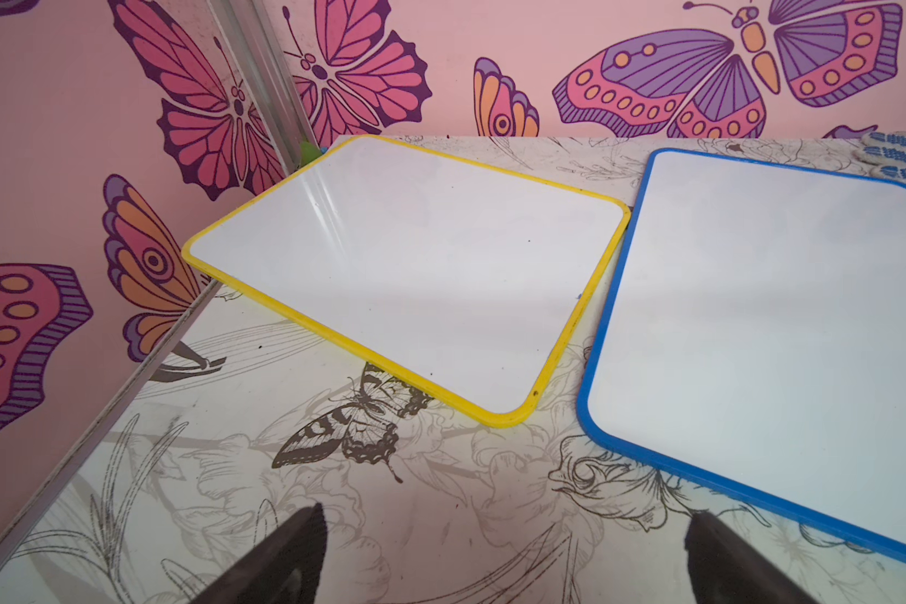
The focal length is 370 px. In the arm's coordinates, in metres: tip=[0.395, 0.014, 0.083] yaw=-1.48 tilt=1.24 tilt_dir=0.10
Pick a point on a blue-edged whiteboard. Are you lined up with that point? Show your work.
Blue-edged whiteboard: at (803, 368)
Where the gripper would land if lowered straight down: (512, 590)
Error right in the image ≈ 0.163 m
Error up in the image ≈ 0.094 m
Image right, in the arm's axes = (cos(yaw), sin(yaw)) = (cos(-1.48), sin(-1.48)) = (0.091, -0.996)
Image up, in the arm's axes = (-sin(yaw), cos(yaw)) = (0.996, 0.091)
Move = error right × image right + error up × image up = 0.163 × (0.091, -0.996) + 0.094 × (0.996, 0.091) = (0.108, -0.154) m
Goal = tip + move = (0.395, 0.014) + (0.108, -0.154) = (0.503, -0.140) m
Length of the move = √(0.108² + (-0.154)²) = 0.188 m
Lined up (within 0.02 m)? 0.188 ≥ 0.02, so no
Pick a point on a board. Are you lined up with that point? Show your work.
Board: at (434, 258)
Where the gripper would land if lowered straight down: (512, 590)
Error right in the image ≈ -0.054 m
Error up in the image ≈ 0.188 m
Image right, in the arm's axes = (cos(yaw), sin(yaw)) = (cos(-1.48), sin(-1.48)) = (0.091, -0.996)
Image up, in the arm's axes = (-sin(yaw), cos(yaw)) = (0.996, 0.091)
Move = error right × image right + error up × image up = -0.054 × (0.091, -0.996) + 0.188 × (0.996, 0.091) = (0.182, 0.071) m
Goal = tip + move = (0.395, 0.014) + (0.182, 0.071) = (0.577, 0.085) m
Length of the move = √(0.182² + 0.071²) = 0.195 m
Lined up (within 0.02 m)? 0.195 ≥ 0.02, so no
